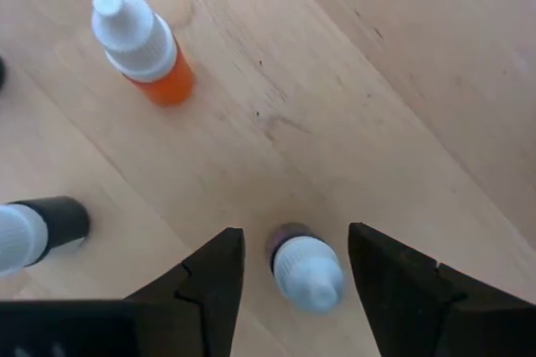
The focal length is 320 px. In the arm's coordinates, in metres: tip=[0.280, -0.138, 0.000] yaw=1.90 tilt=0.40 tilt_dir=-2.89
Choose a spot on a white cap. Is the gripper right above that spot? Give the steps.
White cap: pixel (308, 271)
Going straight down, the gripper lands at: (297, 234)
Error right in the image ~ -0.001 m
Error up in the image ~ -0.004 m
Image right, in the arm's axes = (cos(yaw), sin(yaw)) = (cos(1.90), sin(1.90)) = (-0.323, 0.946)
Image up, in the arm's axes = (-sin(yaw), cos(yaw)) = (-0.946, -0.323)
Move = error right * image right + error up * image up = -0.001 * (-0.323, 0.946) + (-0.004) * (-0.946, -0.323) = (0.004, 0.000) m
Goal = tip + move = (0.280, -0.138) + (0.004, 0.000) = (0.284, -0.138) m
Length of the move = sqrt(0.004**2 + 0.000**2) = 0.004 m
Lined up (within 0.02 m)? 0.004 < 0.02, so yes
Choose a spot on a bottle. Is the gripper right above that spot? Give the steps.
Bottle: pixel (133, 34)
Going straight down, the gripper lands at: (297, 234)
Error right in the image ~ -0.041 m
Error up in the image ~ 0.050 m
Image right, in the arm's axes = (cos(yaw), sin(yaw)) = (cos(1.90), sin(1.90)) = (-0.323, 0.946)
Image up, in the arm's axes = (-sin(yaw), cos(yaw)) = (-0.946, -0.323)
Move = error right * image right + error up * image up = -0.041 * (-0.323, 0.946) + 0.050 * (-0.946, -0.323) = (-0.034, -0.055) m
Goal = tip + move = (0.280, -0.138) + (-0.034, -0.055) = (0.246, -0.193) m
Length of the move = sqrt((-0.034)**2 + (-0.055)**2) = 0.065 m
Lined up (within 0.02 m)? 0.065 >= 0.02, so no
